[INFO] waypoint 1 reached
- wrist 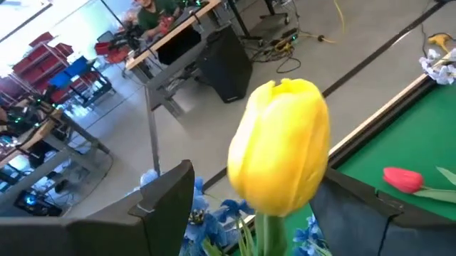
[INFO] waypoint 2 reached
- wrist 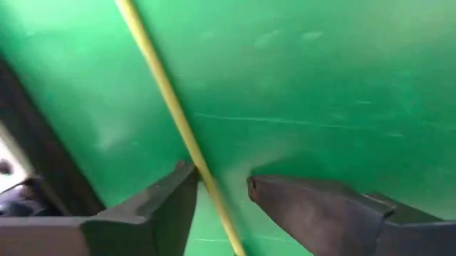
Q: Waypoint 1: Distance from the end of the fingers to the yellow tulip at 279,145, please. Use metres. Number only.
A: 0.041
